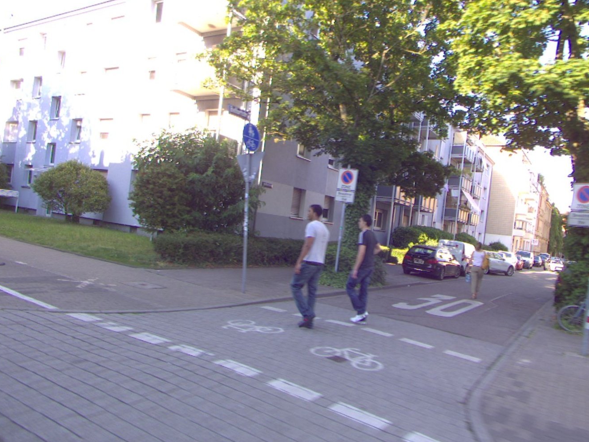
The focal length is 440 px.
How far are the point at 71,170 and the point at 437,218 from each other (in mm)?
28715

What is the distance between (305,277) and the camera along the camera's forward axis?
21.9 feet

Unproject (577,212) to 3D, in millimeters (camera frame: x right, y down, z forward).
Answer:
(6245, -176, 9216)

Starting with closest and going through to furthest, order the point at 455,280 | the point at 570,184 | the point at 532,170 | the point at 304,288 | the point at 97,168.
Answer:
the point at 304,288
the point at 570,184
the point at 455,280
the point at 97,168
the point at 532,170

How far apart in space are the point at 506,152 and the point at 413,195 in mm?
5463

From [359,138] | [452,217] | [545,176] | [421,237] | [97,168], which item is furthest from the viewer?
[545,176]

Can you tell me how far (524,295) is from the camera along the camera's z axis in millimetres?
16872

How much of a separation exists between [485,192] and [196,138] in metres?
47.6

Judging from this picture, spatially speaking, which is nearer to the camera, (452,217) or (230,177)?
(230,177)

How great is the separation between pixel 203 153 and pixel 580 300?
11204 mm

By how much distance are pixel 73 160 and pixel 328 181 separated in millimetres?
15045

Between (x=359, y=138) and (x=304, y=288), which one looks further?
(x=359, y=138)

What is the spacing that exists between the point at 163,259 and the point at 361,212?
19.7 feet

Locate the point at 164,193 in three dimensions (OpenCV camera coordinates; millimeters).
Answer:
(-3604, -720, 12711)

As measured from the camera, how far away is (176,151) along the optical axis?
13.7 meters

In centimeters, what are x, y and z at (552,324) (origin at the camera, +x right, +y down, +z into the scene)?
(609, 235, 982)

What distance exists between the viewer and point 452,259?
21.0m

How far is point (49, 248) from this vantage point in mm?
13279

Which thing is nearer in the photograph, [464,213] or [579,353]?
[579,353]

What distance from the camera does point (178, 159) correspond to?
13.5m

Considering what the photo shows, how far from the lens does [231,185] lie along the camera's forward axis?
14.6m

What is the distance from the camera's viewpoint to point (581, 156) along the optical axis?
9.87 meters

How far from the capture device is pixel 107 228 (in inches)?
835
